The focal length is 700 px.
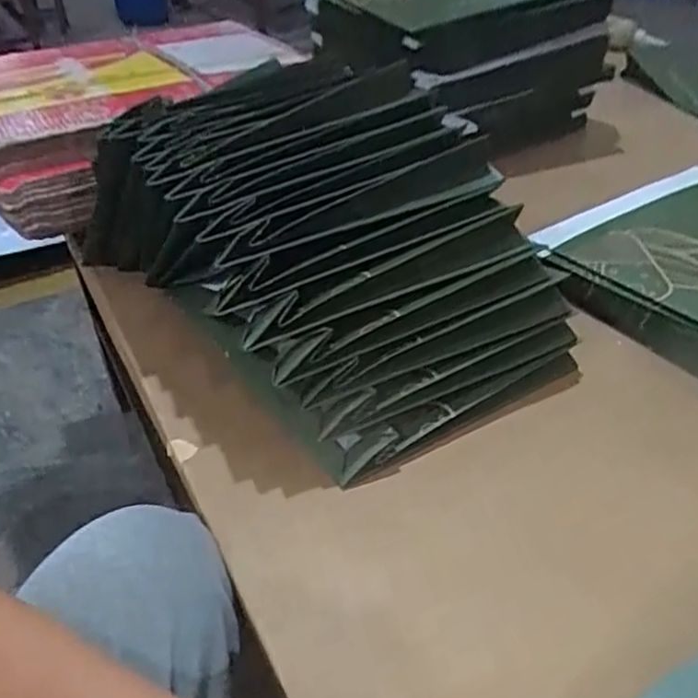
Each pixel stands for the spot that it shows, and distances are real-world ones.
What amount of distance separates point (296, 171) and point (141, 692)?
38.3 centimetres

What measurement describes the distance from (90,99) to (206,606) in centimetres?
60.9

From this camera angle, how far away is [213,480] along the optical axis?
1.811 feet

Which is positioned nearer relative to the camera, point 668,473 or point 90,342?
point 668,473

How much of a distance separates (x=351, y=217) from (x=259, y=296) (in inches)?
3.96

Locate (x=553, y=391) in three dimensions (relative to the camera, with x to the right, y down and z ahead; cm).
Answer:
(18.4, 3.8, 62.8)

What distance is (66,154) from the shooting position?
75.2cm

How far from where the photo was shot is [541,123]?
1.014 meters

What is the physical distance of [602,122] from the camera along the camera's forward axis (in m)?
1.063

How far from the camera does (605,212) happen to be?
30.35 inches

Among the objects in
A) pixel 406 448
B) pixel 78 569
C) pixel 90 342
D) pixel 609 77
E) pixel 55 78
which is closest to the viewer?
pixel 78 569

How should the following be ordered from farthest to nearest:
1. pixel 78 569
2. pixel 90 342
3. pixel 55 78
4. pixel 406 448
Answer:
1. pixel 90 342
2. pixel 55 78
3. pixel 406 448
4. pixel 78 569

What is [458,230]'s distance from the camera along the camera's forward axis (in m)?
0.568

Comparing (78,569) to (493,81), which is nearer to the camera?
(78,569)

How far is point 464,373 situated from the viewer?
1.885ft

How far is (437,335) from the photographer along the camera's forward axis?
22.01 inches

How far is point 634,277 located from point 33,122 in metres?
0.630

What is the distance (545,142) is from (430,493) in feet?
2.273

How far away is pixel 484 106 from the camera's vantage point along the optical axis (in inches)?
36.17

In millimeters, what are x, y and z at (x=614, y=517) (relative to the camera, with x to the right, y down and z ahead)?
(202, 128, 532)

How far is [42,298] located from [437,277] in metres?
1.408

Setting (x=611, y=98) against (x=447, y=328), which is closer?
(x=447, y=328)

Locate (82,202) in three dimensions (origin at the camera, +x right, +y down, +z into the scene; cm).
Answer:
(-29.2, -16.1, 76.2)
